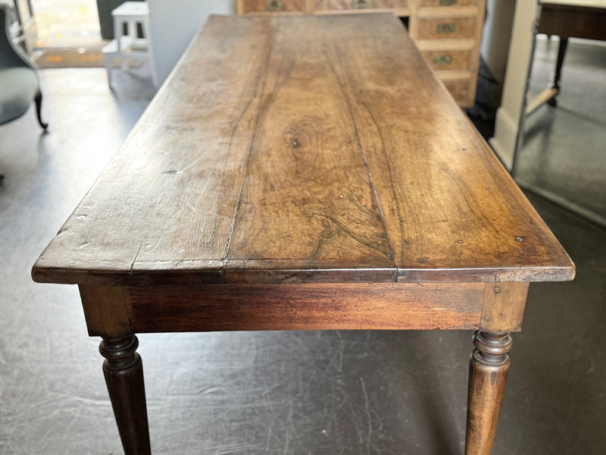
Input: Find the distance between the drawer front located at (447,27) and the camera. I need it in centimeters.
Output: 396.4 cm
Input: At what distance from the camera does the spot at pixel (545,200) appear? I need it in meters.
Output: 3.194 m
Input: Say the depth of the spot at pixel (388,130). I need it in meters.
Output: 2.181 m
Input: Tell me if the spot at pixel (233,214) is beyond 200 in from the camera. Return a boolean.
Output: false
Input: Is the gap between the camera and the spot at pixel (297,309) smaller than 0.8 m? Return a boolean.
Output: false
